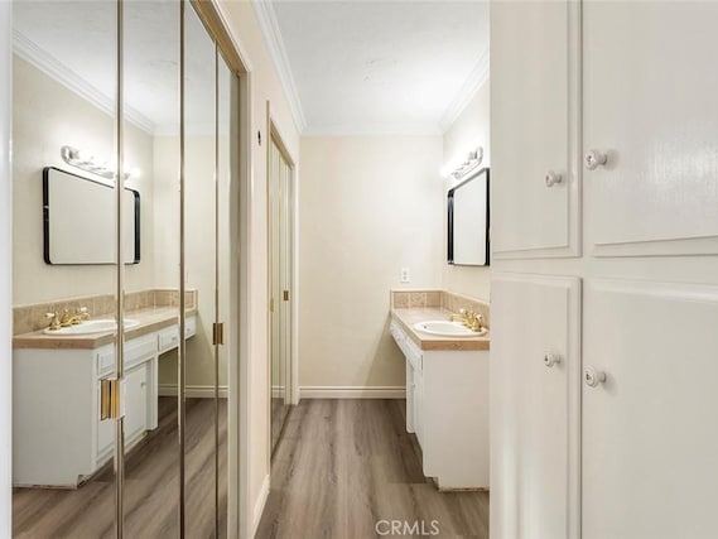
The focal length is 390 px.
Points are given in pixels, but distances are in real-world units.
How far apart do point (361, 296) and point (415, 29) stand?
7.15 ft

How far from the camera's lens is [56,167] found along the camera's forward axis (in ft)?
2.10

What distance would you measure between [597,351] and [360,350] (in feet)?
10.1

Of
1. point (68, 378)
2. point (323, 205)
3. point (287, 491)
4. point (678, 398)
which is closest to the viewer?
point (678, 398)

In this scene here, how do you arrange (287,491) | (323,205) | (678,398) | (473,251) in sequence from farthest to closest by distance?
(323,205) > (473,251) > (287,491) > (678,398)

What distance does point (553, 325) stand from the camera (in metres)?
0.79

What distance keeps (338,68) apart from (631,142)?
2362 mm

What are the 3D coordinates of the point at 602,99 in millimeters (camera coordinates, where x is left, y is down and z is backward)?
(-388, -272, -643)

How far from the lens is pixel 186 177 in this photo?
1.20 meters

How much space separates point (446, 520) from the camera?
1973mm

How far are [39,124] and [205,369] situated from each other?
3.13 feet

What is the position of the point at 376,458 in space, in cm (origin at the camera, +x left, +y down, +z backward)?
(-11, 123, -254)

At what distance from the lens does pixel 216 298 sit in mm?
1457

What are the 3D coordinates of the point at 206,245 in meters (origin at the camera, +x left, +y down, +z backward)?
(0.54, -0.08, -1.35)

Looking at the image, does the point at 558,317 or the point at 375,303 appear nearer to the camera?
the point at 558,317

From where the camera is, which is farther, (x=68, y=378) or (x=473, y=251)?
(x=473, y=251)

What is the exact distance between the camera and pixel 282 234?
119 inches

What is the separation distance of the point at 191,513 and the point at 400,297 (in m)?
2.63

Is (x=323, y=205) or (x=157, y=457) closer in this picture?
(x=157, y=457)

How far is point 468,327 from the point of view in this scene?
2.66 meters

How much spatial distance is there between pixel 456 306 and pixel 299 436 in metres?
1.57

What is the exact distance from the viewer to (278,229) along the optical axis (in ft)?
9.34

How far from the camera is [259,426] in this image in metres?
1.96
